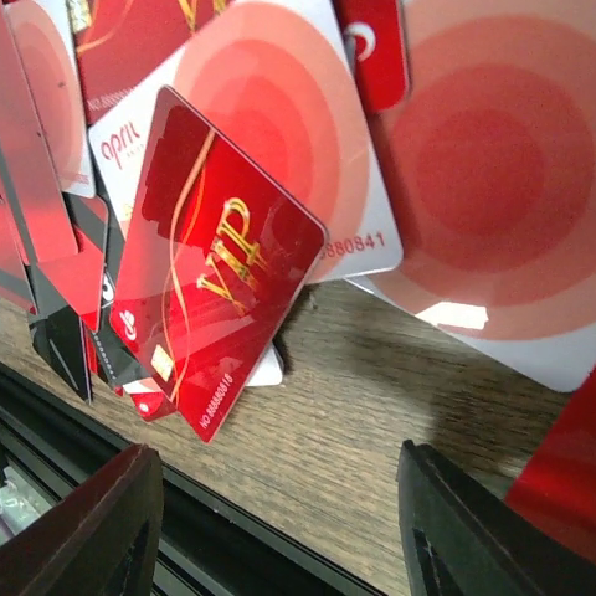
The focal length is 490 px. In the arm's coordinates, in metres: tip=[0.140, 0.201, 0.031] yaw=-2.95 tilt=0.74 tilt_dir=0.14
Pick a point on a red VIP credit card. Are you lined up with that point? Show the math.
Red VIP credit card: pixel (222, 248)
Spot straight below the gripper: (345, 420)
Error right in the picture ≈ -0.032 m
Error up in the picture ≈ 0.036 m
Picture right, in the arm's axes = (cos(yaw), sin(yaw)) = (cos(-2.95), sin(-2.95)) = (-0.982, -0.190)
Picture up, in the arm's axes = (-sin(yaw), cos(yaw)) = (0.190, -0.982)
Move = error right * picture right + error up * picture up = -0.032 * (-0.982, -0.190) + 0.036 * (0.190, -0.982) = (0.038, -0.029) m
New position = tip + move = (0.140, 0.201) + (0.038, -0.029) = (0.178, 0.172) m
Length of the move = sqrt(0.038^2 + (-0.029)^2) = 0.048 m
Lined up (within 0.02 m)? 0.048 >= 0.02, so no
